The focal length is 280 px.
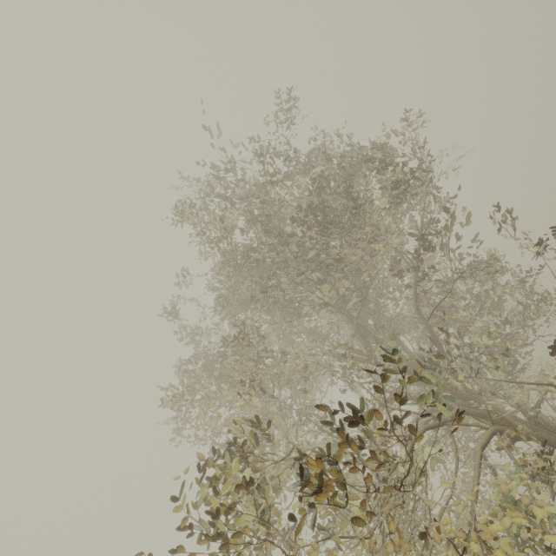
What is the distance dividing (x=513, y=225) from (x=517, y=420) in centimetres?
402

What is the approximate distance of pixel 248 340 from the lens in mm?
5973

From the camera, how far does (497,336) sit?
14.8 feet

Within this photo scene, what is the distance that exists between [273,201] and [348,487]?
687cm

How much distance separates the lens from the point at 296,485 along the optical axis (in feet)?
7.03

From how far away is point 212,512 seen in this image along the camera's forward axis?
2.59m

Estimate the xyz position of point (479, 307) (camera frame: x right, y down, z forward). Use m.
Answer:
(5.52, 0.80, 7.63)

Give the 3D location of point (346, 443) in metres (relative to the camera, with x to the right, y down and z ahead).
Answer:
(0.59, 1.43, 2.40)

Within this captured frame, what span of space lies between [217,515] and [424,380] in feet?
7.44

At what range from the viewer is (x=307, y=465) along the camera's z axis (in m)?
2.32

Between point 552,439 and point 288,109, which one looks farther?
point 288,109

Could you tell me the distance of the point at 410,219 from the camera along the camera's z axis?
9.02 metres

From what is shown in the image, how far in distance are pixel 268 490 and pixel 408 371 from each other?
5279 millimetres

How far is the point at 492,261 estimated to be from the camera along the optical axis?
539 centimetres

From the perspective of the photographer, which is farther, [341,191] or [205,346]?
[205,346]

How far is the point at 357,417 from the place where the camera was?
249 cm

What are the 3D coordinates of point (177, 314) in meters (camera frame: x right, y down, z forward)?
(-2.97, 1.07, 8.23)

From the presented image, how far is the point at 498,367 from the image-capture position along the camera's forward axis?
4500 millimetres

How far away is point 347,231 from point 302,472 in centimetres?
535

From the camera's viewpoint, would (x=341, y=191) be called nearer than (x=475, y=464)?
No

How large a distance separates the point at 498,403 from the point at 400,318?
5.03 m

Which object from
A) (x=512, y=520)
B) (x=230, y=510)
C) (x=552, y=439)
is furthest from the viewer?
(x=552, y=439)

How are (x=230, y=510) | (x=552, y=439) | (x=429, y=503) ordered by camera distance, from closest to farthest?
(x=429, y=503), (x=230, y=510), (x=552, y=439)
